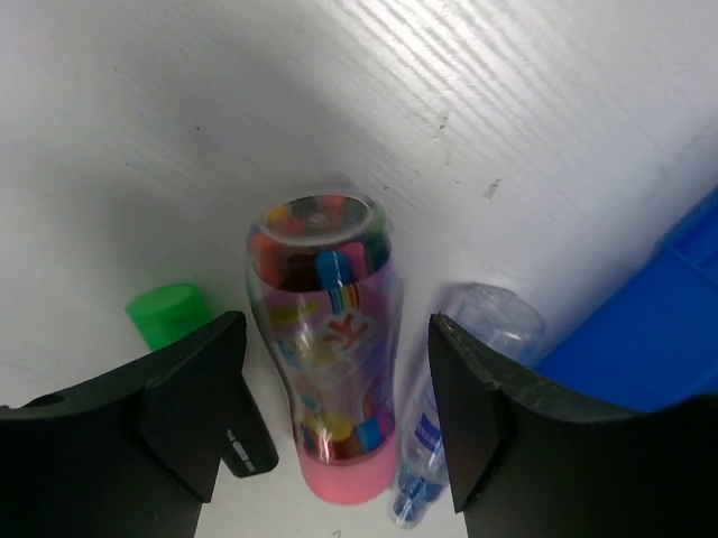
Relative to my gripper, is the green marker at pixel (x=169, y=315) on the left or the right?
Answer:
Left.
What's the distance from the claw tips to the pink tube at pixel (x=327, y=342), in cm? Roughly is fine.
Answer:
2cm.
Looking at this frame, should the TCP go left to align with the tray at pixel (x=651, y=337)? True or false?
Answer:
False.
